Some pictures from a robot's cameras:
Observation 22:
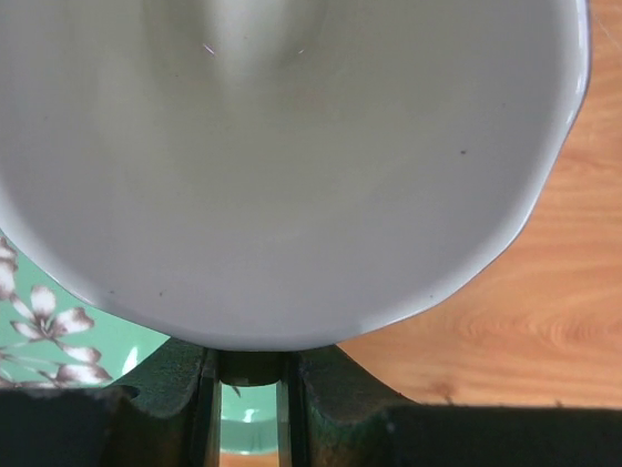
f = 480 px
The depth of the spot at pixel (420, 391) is 29.2 centimeters.
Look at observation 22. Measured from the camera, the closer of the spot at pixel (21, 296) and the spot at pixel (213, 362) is the spot at pixel (213, 362).
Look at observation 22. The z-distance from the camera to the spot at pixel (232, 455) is 32.2 centimeters.
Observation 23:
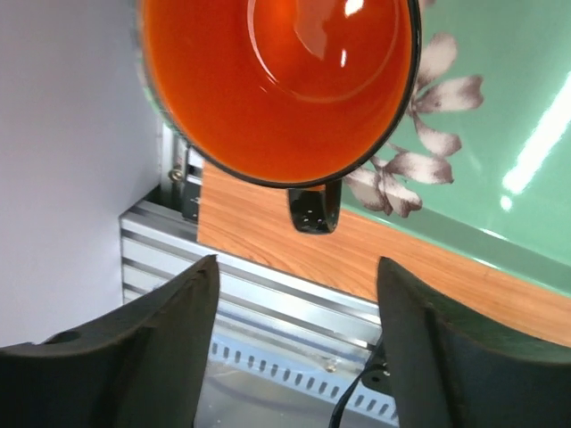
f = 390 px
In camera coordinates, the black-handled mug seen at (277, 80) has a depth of 17.1 centimeters.
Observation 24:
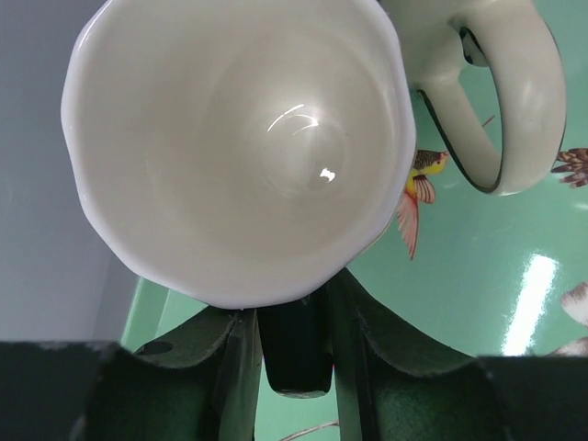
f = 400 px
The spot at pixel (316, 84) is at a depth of 12.5 centimeters.
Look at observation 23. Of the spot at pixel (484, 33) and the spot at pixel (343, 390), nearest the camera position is the spot at pixel (484, 33).
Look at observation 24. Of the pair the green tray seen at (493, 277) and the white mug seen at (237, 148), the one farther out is the green tray.
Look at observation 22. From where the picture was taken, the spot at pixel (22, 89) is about 7.2 centimeters away.
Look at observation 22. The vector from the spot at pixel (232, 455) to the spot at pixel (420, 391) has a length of 13.6 centimeters.
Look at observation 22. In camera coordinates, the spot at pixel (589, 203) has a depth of 23.6 centimeters.
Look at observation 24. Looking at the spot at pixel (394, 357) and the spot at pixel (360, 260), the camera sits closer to the spot at pixel (394, 357).
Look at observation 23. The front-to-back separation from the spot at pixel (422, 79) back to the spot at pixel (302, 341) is 12.7 centimeters.
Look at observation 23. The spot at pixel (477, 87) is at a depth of 17.9 centimeters.
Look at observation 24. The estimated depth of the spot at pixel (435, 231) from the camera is 19.1 centimeters.
